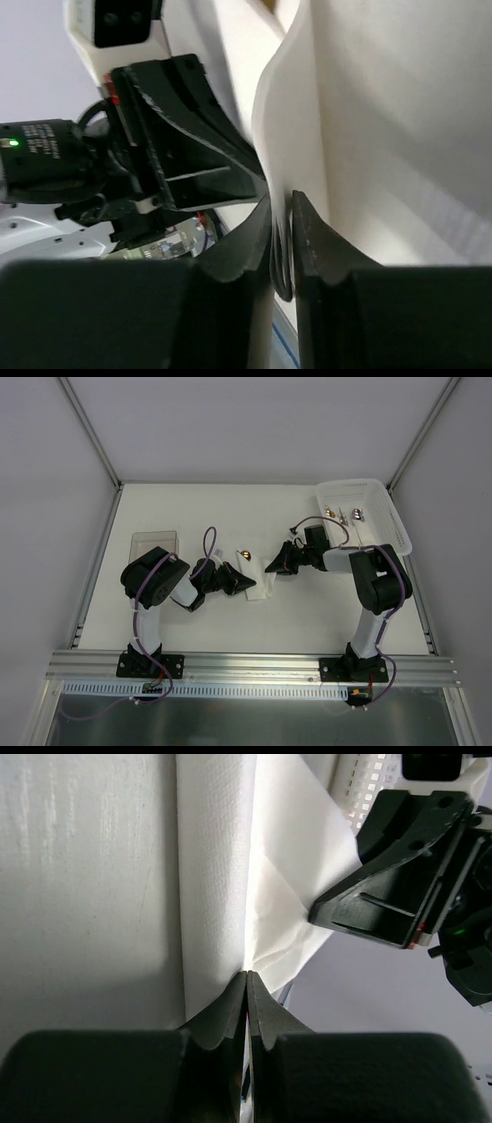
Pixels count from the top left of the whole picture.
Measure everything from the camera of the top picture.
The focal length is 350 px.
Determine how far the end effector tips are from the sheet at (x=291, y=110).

3.8 centimeters

